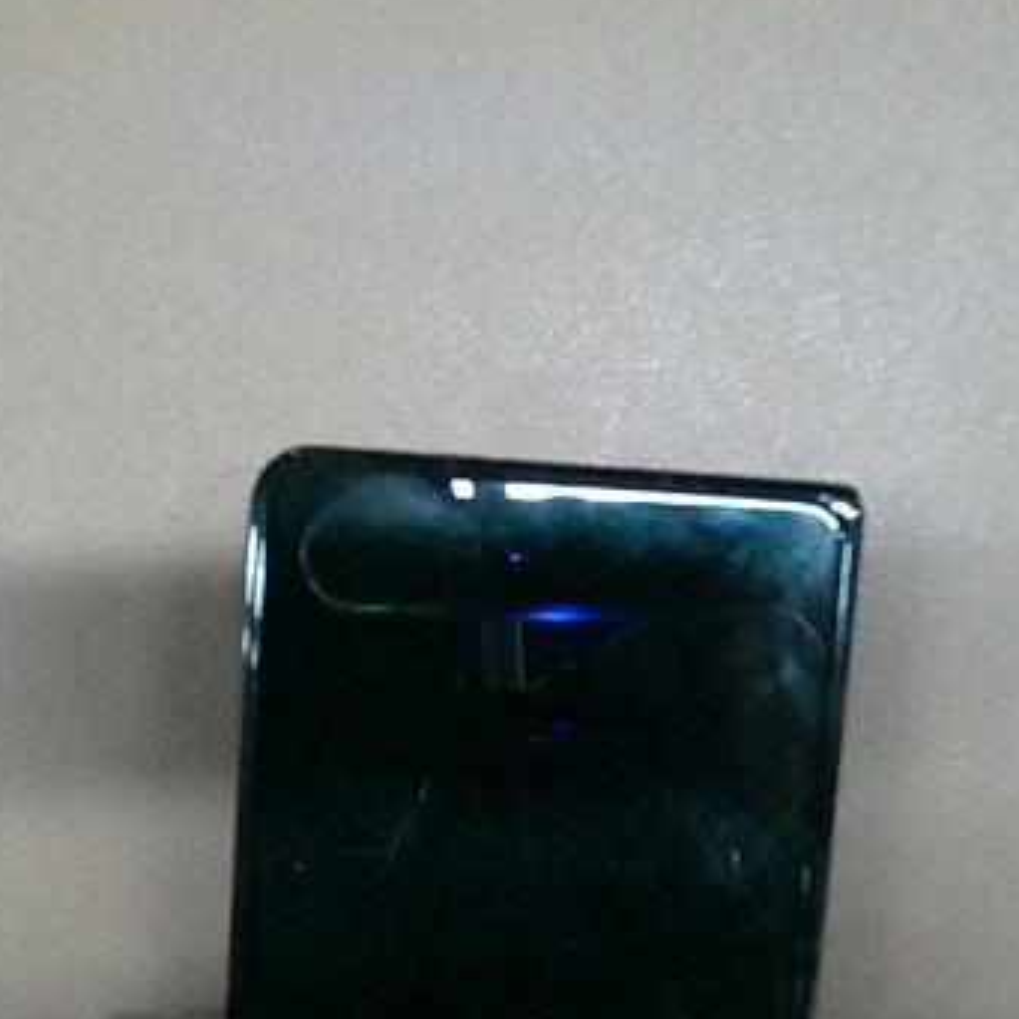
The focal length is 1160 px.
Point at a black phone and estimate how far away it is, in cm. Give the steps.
Pixel: (548, 688)
Opposite edges: (237, 901), (818, 939)
Size in the image = sqrt((818 - 237)^2 + (939 - 901)^2) = 582 px
Physical size: about 6.6 cm
Depth = focal length * physical size / size in the image = 1160 * 6.6 / 582 = 13.2 cm
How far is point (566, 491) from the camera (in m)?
0.125
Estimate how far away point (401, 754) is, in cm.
12.7
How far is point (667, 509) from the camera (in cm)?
12.5
